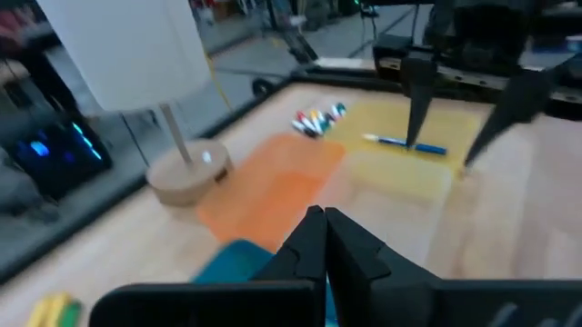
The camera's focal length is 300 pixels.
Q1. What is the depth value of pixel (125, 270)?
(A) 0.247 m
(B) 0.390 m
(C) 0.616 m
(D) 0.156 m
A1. B

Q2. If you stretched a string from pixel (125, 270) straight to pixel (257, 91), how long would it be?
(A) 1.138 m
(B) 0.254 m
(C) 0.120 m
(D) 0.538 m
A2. D

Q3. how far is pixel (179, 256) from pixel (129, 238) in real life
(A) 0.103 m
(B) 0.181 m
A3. A

